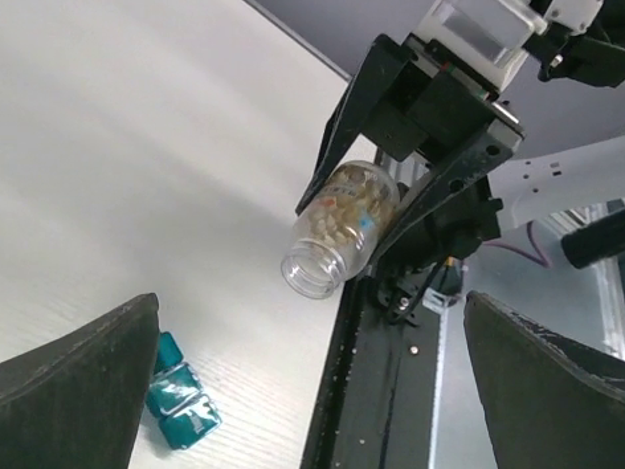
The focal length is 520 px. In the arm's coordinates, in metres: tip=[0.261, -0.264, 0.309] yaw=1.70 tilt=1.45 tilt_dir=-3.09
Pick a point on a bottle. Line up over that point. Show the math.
Bottle: pixel (338, 231)
Spot straight below the gripper: (83, 452)
Offset right in the picture ≈ 0.077 m
Offset up in the picture ≈ 0.101 m
Picture right, in the arm's axes = (cos(yaw), sin(yaw)) = (cos(1.70), sin(1.70)) = (-0.129, 0.992)
Picture up, in the arm's axes = (-sin(yaw), cos(yaw)) = (-0.992, -0.129)
Move = offset right × picture right + offset up × picture up = 0.077 × (-0.129, 0.992) + 0.101 × (-0.992, -0.129) = (-0.110, 0.063) m
New position = tip + move = (0.261, -0.264) + (-0.110, 0.063) = (0.151, -0.201) m
Distance to move = √((-0.110)² + 0.063²) = 0.127 m
Already lined up (within 0.02 m)? 0.127 ≥ 0.02, so no
